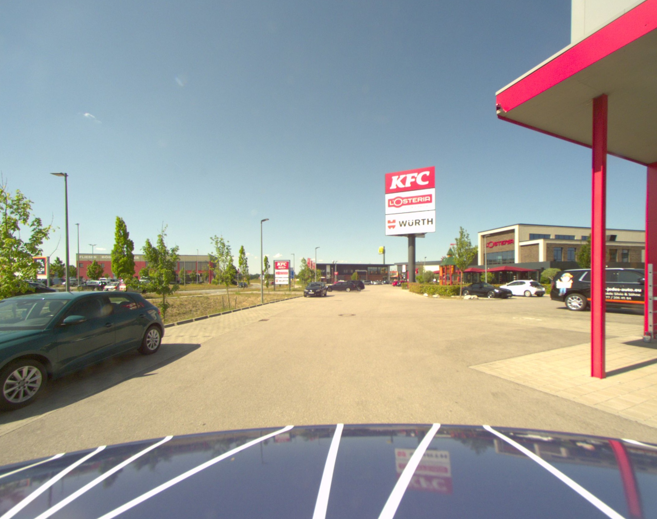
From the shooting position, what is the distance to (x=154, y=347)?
20.8 feet

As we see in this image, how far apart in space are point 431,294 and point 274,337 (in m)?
23.3

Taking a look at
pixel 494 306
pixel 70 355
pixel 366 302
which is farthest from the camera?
pixel 366 302

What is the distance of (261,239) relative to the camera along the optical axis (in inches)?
809

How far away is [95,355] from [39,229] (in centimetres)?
749

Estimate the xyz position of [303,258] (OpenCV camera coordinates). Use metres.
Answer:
(-4.20, -0.05, 49.75)

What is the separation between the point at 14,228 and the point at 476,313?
16.9 m

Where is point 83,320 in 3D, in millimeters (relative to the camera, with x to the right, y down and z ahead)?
(-4373, 1111, 5235)

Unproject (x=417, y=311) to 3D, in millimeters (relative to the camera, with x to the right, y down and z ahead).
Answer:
(4632, 2681, 14309)

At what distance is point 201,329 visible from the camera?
10160 mm

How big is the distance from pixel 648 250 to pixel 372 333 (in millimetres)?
6796

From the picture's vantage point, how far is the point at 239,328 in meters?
10.2

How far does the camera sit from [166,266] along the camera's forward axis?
1602 cm

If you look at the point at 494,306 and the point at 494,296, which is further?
the point at 494,296

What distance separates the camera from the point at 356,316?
12.8 metres

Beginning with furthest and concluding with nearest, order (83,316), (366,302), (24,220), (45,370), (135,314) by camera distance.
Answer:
(366,302), (24,220), (135,314), (83,316), (45,370)

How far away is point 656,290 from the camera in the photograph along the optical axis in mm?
6037

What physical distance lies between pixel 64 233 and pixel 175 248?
18.0 feet

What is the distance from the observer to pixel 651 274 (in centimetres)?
566

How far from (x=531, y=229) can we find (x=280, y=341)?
1784 inches

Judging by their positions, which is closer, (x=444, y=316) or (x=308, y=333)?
(x=308, y=333)

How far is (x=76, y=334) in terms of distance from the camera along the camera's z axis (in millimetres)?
4408

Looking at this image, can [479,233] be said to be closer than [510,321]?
No
